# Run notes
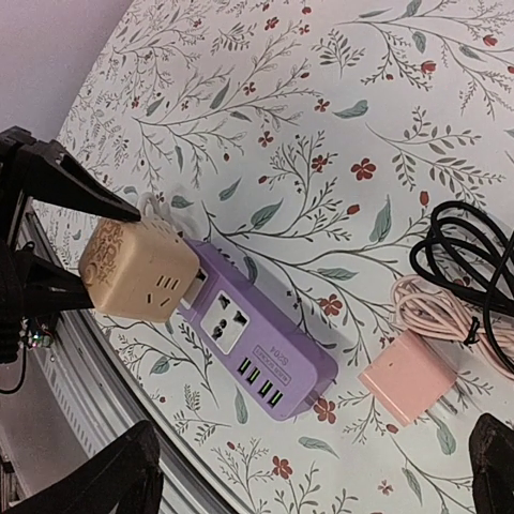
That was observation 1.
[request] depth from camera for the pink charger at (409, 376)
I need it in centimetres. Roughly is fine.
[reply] Roughly 19 centimeters.
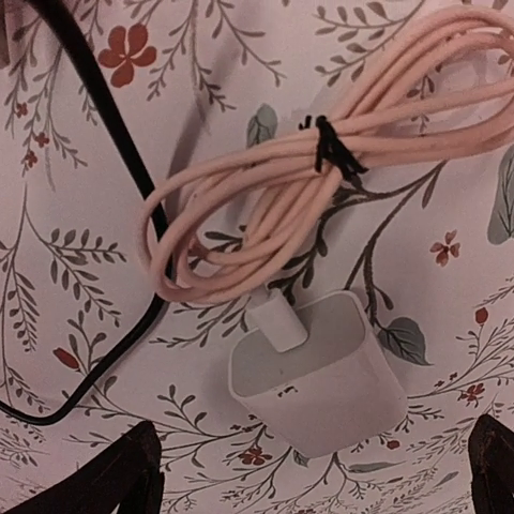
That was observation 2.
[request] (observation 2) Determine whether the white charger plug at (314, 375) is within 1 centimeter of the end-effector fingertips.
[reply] No.
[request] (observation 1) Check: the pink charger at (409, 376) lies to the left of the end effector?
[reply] No.
